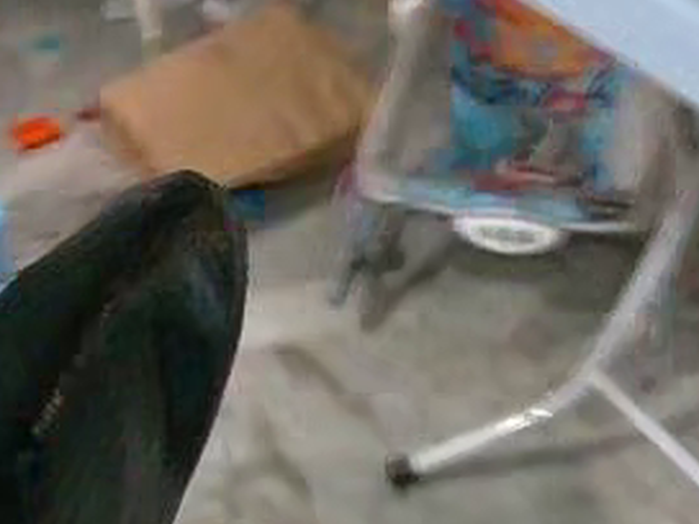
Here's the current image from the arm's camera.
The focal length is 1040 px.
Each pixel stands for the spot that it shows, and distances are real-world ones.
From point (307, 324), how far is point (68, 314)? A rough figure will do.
roughly 118 cm
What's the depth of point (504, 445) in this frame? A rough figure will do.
roughly 109 cm
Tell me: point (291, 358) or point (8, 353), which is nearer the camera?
point (8, 353)
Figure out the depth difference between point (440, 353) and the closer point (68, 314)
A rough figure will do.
roughly 114 cm
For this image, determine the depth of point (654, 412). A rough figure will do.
roughly 113 cm
